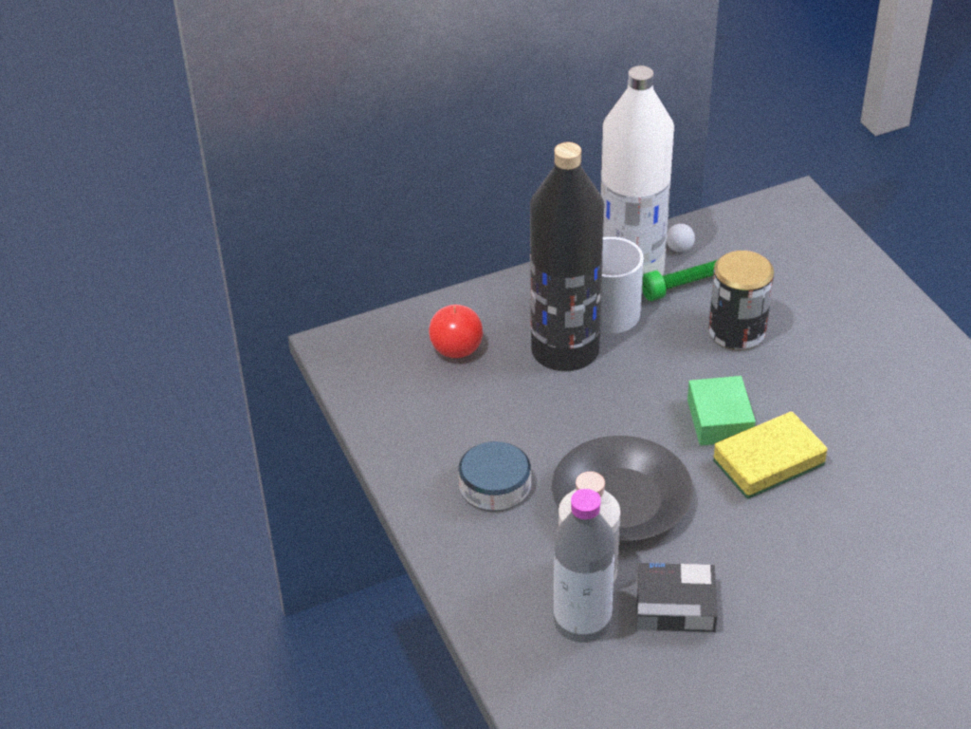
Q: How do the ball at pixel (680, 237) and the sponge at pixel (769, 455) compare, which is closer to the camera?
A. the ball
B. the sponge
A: B. the sponge
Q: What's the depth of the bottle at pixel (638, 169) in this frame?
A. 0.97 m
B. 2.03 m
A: B. 2.03 m
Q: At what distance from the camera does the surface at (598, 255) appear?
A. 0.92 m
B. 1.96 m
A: B. 1.96 m
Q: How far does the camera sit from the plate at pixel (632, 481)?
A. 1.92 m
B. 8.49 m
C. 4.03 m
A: A. 1.92 m
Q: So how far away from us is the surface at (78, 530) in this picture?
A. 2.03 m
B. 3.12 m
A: B. 3.12 m
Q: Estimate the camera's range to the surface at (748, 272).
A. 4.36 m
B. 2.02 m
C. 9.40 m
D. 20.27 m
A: B. 2.02 m
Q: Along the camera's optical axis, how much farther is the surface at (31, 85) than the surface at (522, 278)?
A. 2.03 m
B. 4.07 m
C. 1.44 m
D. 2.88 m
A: A. 2.03 m
